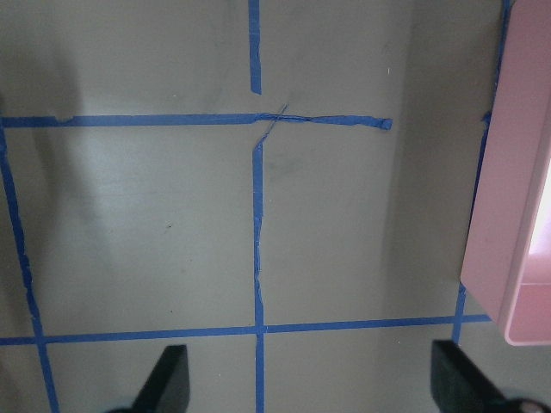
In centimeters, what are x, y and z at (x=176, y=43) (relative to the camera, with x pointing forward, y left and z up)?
(36.3, 9.2, 15.0)

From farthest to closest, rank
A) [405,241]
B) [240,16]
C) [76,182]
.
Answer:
[405,241] > [76,182] > [240,16]

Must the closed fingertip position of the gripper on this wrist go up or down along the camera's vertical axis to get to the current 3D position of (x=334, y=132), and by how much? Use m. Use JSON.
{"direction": "up", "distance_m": 0.132}

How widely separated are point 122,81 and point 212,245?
0.594 ft

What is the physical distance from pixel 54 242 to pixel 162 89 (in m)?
0.191

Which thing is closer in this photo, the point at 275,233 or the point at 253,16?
the point at 253,16

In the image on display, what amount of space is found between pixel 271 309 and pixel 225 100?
230mm

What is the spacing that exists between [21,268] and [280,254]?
26.8cm

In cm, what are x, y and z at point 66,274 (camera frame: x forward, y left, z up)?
(41.8, 22.0, -6.9)

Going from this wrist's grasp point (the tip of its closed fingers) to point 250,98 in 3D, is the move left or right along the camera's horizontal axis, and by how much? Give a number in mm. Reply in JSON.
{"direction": "left", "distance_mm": 37}

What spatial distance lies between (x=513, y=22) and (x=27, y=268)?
0.537 meters

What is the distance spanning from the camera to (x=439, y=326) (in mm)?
469

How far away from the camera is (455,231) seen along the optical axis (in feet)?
1.431

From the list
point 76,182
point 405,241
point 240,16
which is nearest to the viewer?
point 240,16

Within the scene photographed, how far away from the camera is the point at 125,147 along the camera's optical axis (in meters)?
0.386

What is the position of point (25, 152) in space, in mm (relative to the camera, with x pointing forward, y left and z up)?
(381, 240, 53)

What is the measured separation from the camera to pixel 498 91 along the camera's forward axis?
0.392 m

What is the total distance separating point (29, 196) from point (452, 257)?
447mm

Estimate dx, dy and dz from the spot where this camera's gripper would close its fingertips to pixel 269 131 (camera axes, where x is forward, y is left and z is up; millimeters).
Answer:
(231, 19, 133)

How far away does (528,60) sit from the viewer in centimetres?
34.7

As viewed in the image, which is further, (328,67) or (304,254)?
(304,254)

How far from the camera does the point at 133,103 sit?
37.5 cm

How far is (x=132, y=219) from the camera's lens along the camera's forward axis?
1.333 feet

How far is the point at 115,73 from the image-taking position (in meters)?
0.367

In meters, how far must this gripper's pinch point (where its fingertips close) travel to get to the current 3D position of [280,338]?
0.311

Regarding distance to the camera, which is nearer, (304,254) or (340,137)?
(340,137)

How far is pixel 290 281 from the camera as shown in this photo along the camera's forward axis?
439 millimetres
